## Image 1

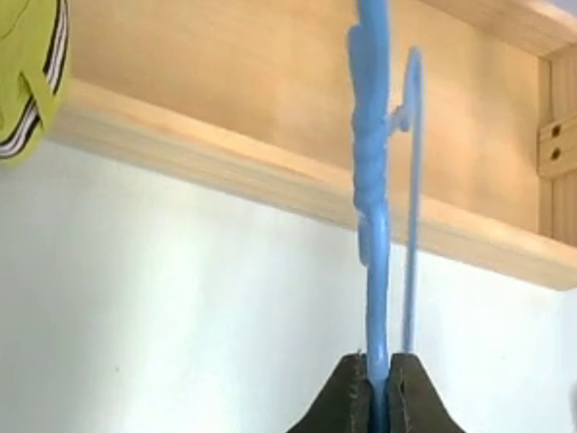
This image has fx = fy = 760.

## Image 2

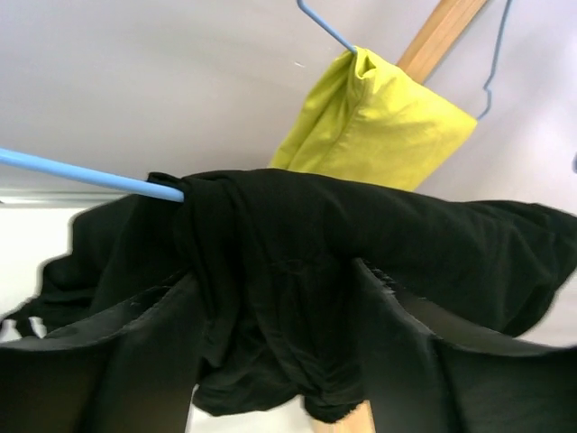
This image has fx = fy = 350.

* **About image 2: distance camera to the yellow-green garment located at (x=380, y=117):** 33.1cm
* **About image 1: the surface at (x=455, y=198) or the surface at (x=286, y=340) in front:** the surface at (x=286, y=340)
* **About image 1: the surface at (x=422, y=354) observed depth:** 53.4cm
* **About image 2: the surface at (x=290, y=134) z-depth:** 36.2cm
